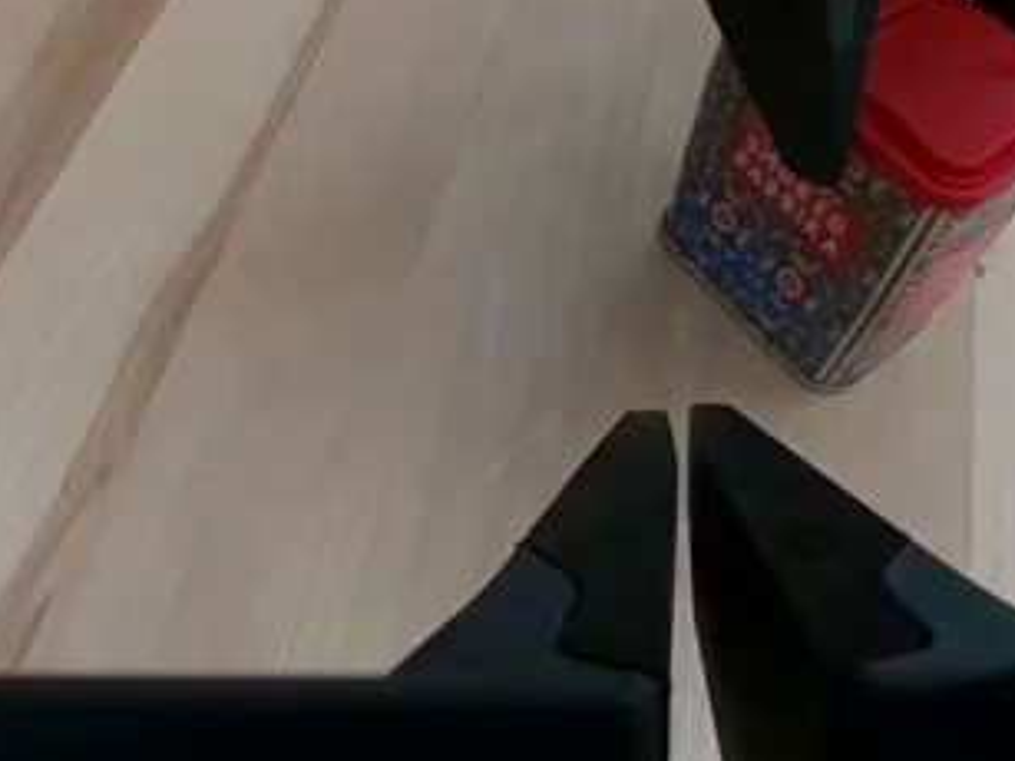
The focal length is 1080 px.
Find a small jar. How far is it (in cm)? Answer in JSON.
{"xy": [831, 263], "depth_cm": 22.2}
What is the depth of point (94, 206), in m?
0.264
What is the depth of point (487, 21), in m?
0.314
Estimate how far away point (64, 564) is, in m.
0.216
